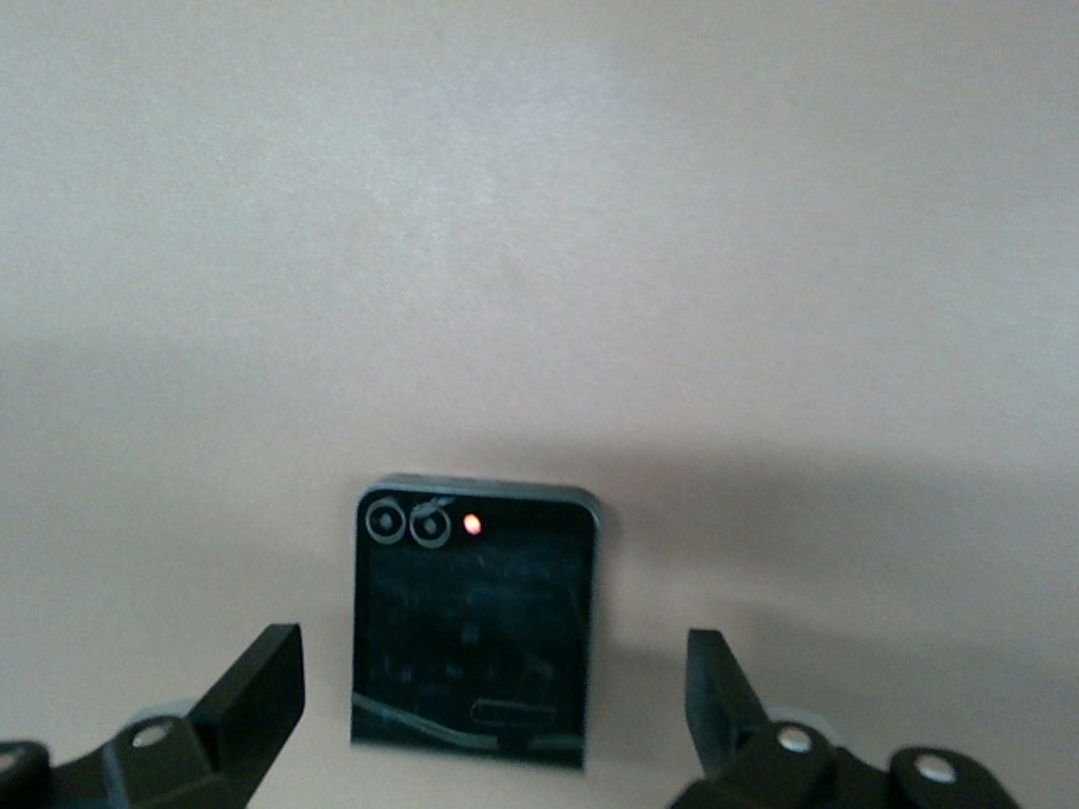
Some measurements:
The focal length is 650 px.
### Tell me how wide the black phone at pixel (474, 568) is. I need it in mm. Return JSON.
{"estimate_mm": 67}

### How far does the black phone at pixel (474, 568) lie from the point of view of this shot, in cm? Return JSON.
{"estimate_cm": 18.2}

